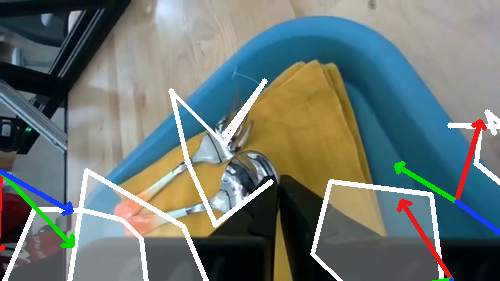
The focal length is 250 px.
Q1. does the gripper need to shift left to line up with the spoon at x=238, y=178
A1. yes

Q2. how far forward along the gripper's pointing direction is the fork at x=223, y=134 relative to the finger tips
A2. 54 mm

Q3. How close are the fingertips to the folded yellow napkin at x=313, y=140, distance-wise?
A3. 27 mm

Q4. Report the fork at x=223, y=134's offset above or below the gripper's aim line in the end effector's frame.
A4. up by 5 mm

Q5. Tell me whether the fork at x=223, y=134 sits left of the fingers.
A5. yes

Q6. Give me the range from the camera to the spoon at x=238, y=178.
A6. 134 mm

